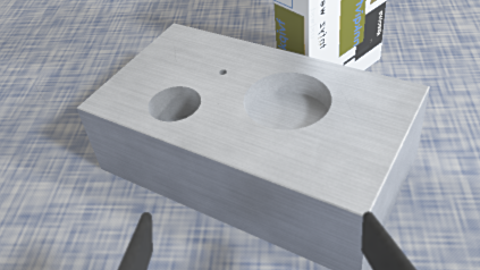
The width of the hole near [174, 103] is 1 inch.
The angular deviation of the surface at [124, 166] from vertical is 0°.
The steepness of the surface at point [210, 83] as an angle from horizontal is 0°.
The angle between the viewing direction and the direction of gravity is 46°.
